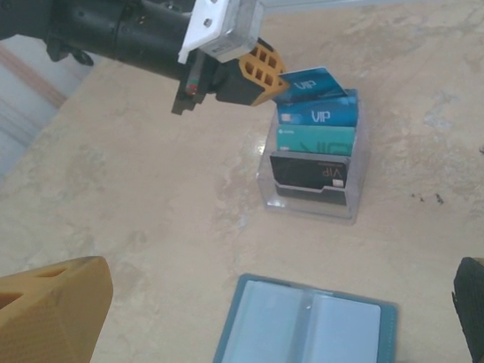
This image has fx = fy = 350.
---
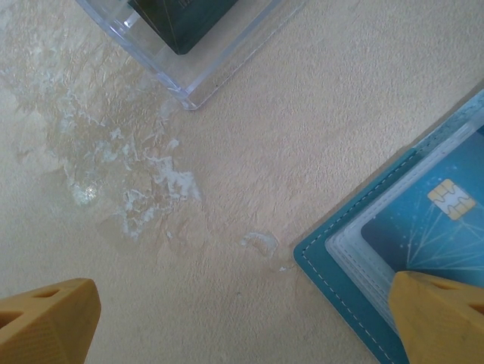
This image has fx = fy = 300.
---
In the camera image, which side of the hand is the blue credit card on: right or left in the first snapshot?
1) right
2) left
1
